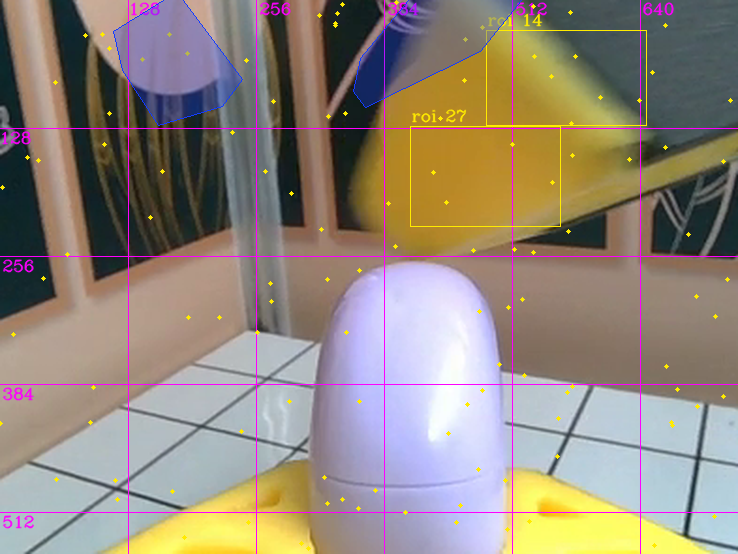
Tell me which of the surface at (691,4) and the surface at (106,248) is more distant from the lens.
surface at (106,248)
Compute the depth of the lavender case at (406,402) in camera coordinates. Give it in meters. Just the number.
0.070
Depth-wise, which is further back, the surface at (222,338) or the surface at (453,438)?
surface at (222,338)
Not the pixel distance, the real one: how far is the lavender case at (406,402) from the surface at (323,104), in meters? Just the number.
0.783
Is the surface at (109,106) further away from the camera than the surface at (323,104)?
Nope
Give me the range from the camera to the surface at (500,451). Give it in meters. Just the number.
0.075
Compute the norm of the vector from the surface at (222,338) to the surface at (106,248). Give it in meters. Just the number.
0.211
